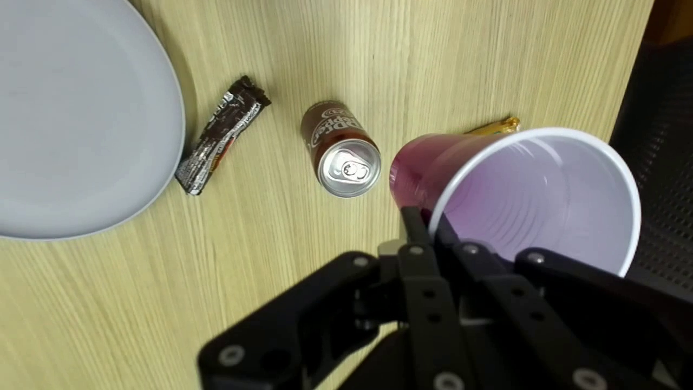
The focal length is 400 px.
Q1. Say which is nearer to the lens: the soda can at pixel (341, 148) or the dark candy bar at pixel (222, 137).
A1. Should be the soda can.

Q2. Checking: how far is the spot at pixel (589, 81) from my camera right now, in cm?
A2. I'd estimate 45.0 cm.

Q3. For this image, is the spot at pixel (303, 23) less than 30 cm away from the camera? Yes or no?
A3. No

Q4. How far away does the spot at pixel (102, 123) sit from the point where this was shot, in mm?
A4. It's about 363 mm away.

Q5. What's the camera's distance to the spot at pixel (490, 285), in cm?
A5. About 10.1 cm from the camera.

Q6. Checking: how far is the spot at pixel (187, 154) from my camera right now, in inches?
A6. Depth: 15.7 in.

